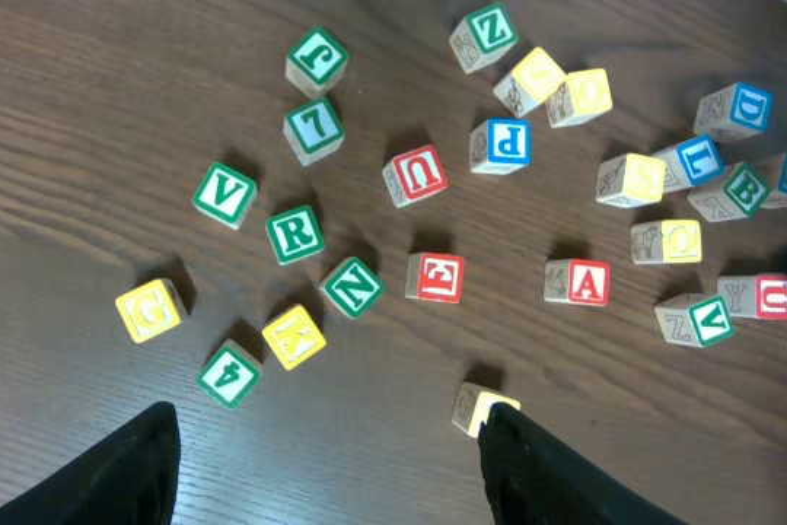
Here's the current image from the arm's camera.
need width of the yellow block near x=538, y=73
The width of the yellow block near x=538, y=73 is 3.1 cm.
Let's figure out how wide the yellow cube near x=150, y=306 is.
To grasp the yellow cube near x=150, y=306, the gripper must open about 3.4 cm.
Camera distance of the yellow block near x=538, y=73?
Looking through the camera, the yellow block near x=538, y=73 is about 32.1 cm away.
